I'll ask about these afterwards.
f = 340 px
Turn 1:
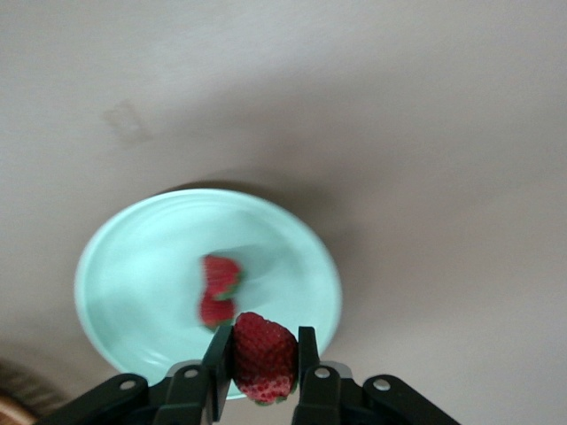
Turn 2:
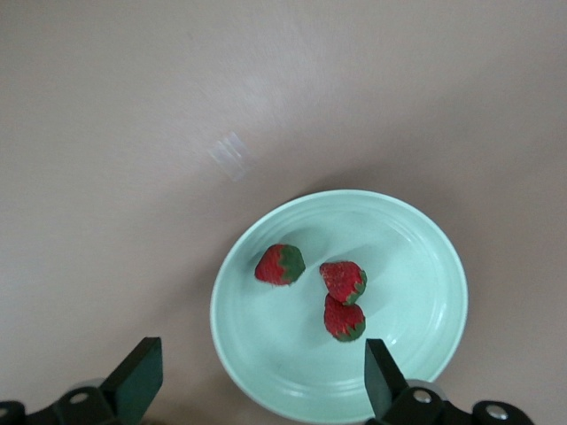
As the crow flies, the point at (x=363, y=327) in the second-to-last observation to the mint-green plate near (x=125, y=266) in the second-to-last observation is 21.1 cm.
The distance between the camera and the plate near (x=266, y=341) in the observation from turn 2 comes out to 28.2 cm.
